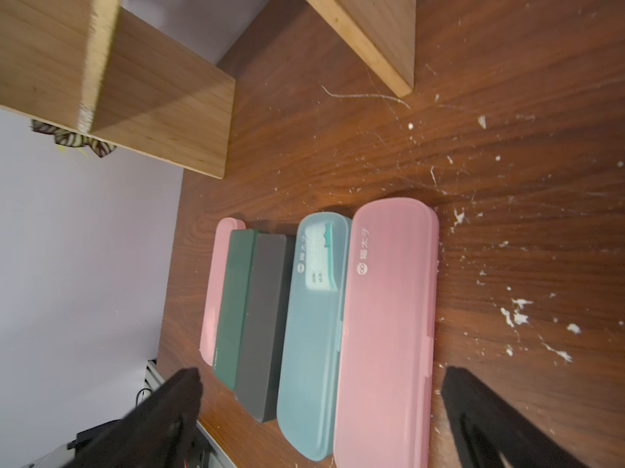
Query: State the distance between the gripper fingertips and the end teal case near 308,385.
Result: around 187 millimeters
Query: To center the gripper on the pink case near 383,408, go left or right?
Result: right
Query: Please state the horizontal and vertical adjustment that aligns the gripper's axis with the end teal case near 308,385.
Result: 9 millimeters to the left, then 152 millimeters down
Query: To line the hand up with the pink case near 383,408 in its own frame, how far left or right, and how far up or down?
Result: 49 millimeters to the right, then 111 millimeters down
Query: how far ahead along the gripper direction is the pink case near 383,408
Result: around 62 millimeters
